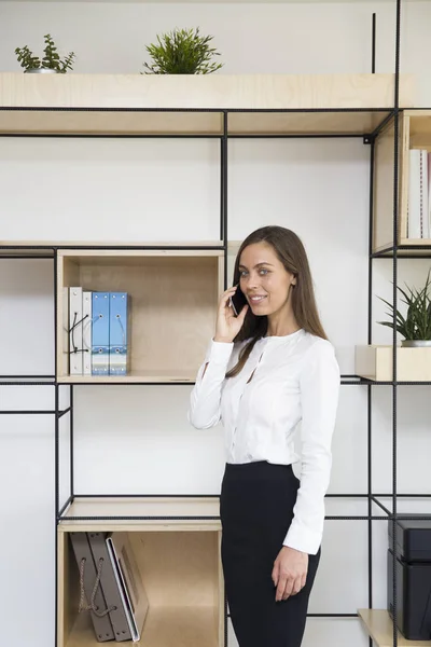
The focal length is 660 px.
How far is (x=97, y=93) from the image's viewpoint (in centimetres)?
208

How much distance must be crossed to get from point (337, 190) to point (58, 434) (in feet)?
4.47

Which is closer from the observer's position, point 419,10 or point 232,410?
point 232,410

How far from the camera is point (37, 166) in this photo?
249 centimetres

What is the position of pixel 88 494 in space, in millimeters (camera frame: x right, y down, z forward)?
(-476, 642, 2486)

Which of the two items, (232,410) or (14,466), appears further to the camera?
(14,466)

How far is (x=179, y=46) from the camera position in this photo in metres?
2.12

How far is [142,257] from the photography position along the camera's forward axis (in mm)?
2117

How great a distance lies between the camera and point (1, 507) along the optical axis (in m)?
2.50

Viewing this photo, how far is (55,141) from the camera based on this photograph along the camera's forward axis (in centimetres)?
248

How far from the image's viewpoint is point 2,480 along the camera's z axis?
2.49 meters

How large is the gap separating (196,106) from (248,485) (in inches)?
46.3

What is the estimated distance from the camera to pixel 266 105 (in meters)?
2.09

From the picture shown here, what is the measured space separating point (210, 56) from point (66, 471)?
1635 mm

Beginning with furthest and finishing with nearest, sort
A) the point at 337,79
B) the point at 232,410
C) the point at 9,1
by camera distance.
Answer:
the point at 9,1, the point at 337,79, the point at 232,410

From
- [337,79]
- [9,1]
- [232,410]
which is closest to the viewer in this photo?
[232,410]

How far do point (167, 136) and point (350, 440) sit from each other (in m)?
1.33

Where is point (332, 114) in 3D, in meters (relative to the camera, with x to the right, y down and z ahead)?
(0.38, -0.68, 2.16)

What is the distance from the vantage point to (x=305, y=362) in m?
1.67

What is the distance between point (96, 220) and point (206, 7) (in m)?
0.90

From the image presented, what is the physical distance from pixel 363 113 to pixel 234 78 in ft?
1.44

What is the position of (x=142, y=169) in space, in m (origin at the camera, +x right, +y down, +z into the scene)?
(-0.27, -0.58, 2.49)

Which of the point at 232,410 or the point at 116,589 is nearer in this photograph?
the point at 232,410
